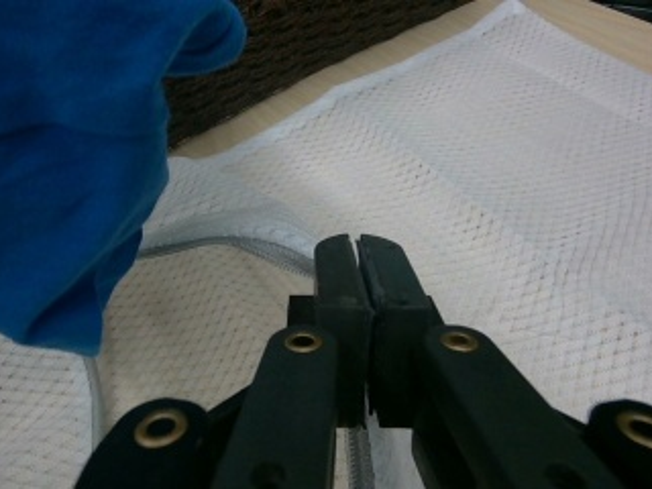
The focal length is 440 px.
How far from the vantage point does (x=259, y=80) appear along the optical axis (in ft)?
1.06

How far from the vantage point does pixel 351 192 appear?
27.5 centimetres

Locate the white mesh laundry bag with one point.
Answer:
(536, 204)

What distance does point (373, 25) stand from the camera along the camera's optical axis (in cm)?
35.8

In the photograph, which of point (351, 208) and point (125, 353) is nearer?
point (125, 353)

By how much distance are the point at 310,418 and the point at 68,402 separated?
19.6 cm

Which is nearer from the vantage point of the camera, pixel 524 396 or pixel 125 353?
pixel 524 396

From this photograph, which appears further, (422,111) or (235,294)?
(422,111)

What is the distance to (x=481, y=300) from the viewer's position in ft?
0.74

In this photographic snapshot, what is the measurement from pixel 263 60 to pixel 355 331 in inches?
10.96

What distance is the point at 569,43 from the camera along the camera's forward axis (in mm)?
346

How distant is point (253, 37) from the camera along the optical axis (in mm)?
297

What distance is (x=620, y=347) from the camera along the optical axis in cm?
20.6

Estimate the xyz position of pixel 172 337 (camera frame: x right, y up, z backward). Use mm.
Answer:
(-77, -46, -220)

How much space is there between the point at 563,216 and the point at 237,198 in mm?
184

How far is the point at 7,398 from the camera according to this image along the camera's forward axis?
0.684ft

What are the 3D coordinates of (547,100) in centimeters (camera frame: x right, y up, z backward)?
(15.5, 10.1, -31.2)

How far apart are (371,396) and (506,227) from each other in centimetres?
19.3
